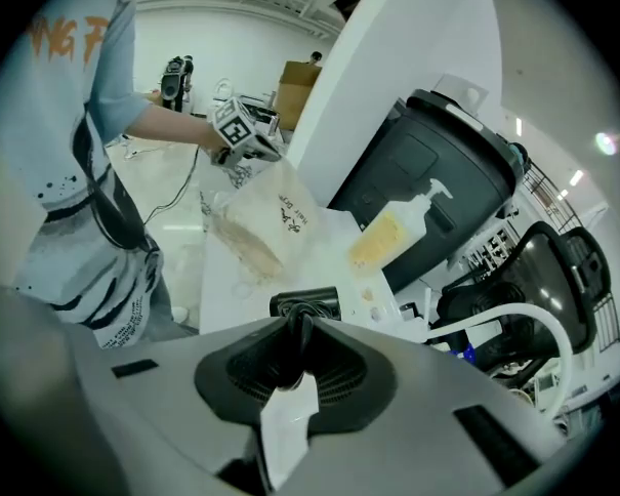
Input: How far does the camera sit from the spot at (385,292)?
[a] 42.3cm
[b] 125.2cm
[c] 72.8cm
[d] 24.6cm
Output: a
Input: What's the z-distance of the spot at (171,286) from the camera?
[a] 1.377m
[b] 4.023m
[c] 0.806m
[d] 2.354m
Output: c
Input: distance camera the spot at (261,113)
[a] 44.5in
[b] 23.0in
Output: a
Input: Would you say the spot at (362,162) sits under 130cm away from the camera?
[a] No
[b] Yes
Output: b
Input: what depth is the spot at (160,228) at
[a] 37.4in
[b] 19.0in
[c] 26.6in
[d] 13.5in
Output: a
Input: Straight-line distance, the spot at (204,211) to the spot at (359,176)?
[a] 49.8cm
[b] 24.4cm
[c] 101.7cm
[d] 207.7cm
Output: c
